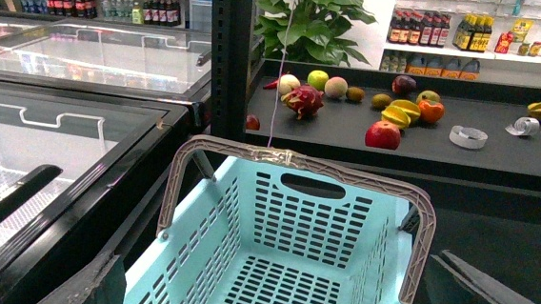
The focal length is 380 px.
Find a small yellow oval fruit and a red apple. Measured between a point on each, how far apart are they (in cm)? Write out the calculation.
Small yellow oval fruit: pixel (391, 113), depth ~ 124.0 cm
Red apple: pixel (383, 134), depth ~ 107.9 cm
Offset across the image ~ 13.0 cm
Depth offset = 124.0 - 107.9 = 16.1 cm
Straight-line distance = sqrt(offset across the image**2 + depth offset**2) = sqrt(13.0**2 + 16.1**2) = 20.7 cm
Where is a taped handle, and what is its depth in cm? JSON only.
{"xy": [288, 158], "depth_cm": 39.0}
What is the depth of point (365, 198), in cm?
60.6
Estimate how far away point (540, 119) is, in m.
1.359
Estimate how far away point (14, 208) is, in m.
0.564
